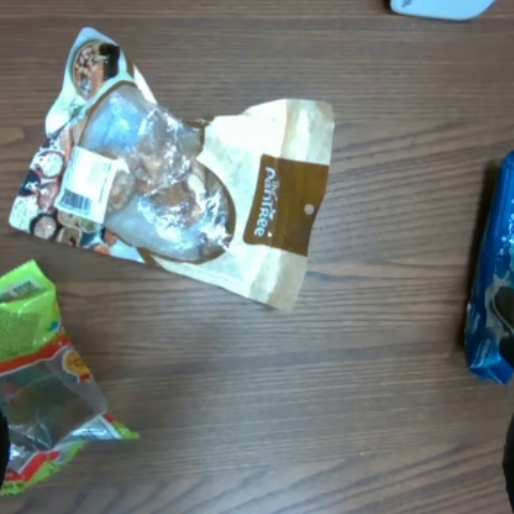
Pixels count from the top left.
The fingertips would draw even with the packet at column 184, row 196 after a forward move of 10.6 inches.
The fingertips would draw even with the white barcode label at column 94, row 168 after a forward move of 10.4 inches.
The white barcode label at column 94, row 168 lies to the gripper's left.
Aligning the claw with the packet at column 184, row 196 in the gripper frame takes 1.9 inches left and 1.5 inches down.
